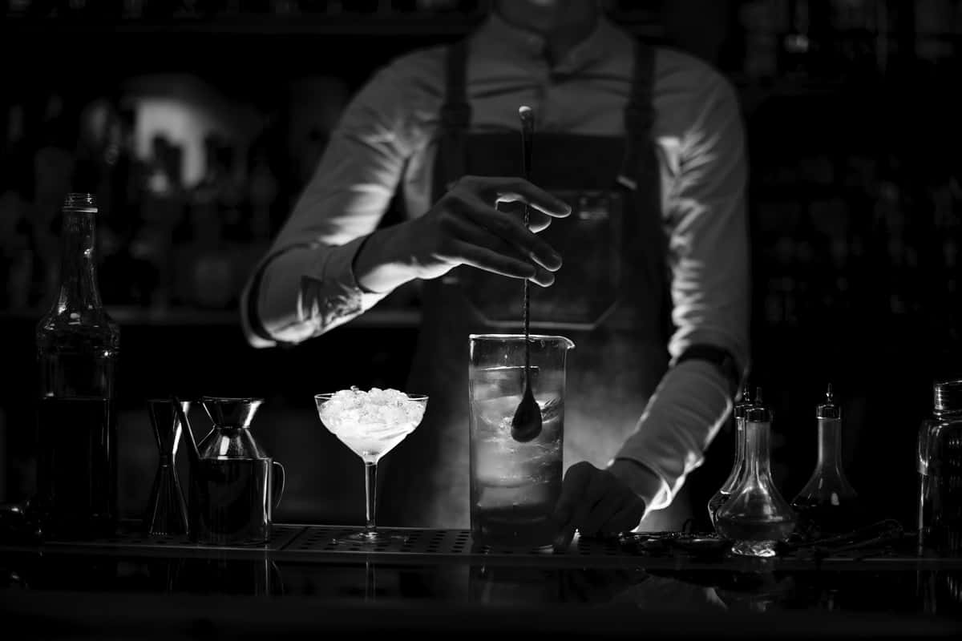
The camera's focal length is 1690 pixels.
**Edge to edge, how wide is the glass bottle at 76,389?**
0.07 m

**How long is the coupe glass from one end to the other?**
0.14 m

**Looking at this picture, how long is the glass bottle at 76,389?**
0.31 m

